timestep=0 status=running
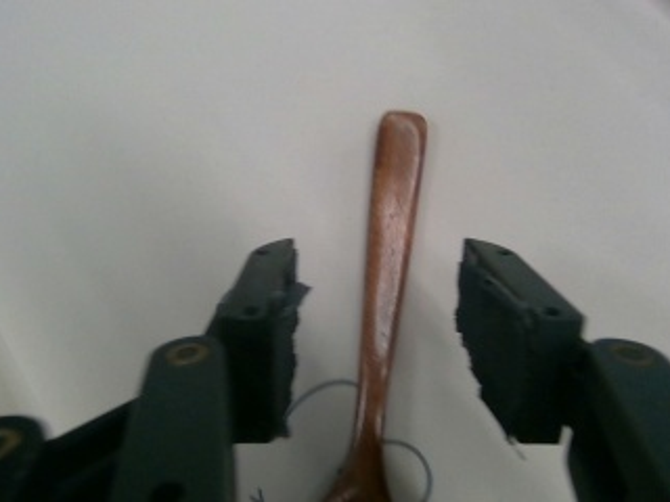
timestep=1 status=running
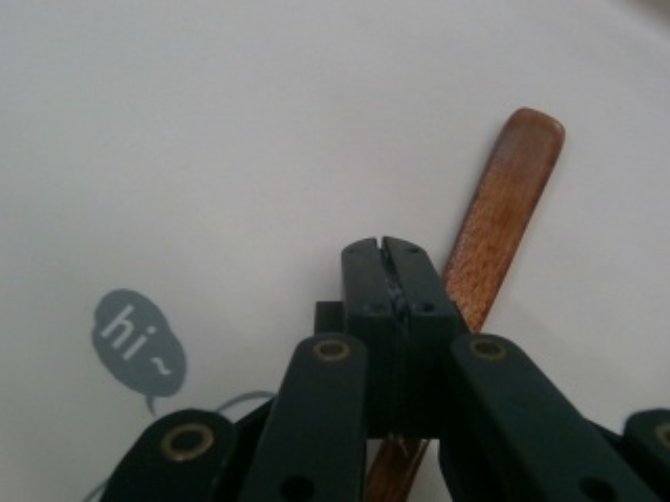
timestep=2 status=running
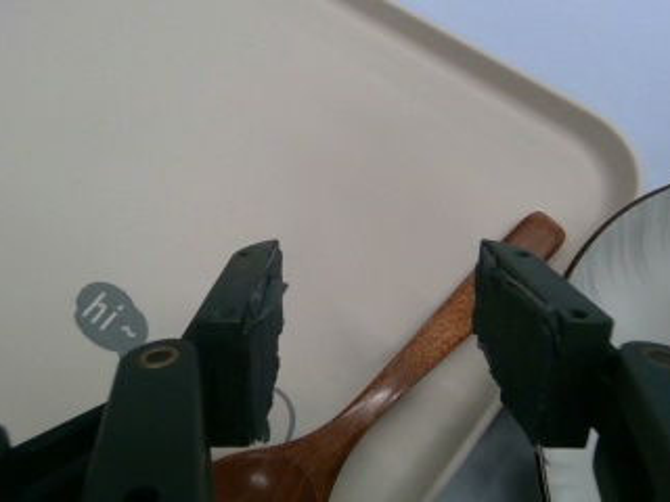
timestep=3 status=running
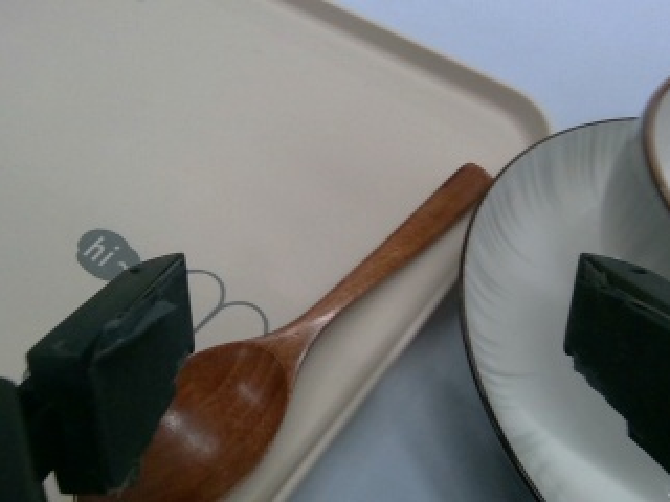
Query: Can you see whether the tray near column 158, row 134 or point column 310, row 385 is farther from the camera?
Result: The tray near column 158, row 134 is the more distant one.
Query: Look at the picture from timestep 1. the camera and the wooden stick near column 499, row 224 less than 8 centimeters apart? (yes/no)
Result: no
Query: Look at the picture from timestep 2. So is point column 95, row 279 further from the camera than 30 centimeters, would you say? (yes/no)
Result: no
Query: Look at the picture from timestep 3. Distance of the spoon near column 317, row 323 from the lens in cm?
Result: It's 15.6 centimeters away.
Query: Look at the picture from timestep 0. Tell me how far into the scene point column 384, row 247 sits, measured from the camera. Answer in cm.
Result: I'd estimate 14.9 centimeters.
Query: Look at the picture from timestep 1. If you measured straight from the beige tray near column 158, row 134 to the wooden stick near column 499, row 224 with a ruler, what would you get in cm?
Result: They're about 10.2 centimeters apart.
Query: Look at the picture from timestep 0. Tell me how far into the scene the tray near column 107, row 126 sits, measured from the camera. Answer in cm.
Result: It's 17.5 centimeters away.
